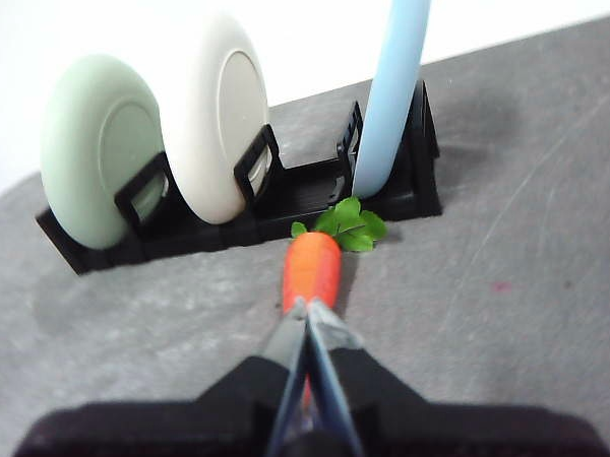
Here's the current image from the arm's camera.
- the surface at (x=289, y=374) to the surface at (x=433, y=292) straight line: 23.3 cm
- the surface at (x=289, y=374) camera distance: 9.1 cm
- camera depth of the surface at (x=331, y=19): 69.6 cm
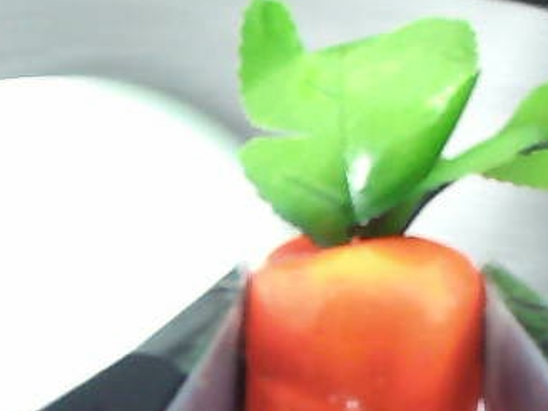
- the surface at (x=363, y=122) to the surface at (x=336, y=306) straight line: 3.0 cm
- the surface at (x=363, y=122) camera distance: 12.1 cm
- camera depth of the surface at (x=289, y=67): 13.3 cm
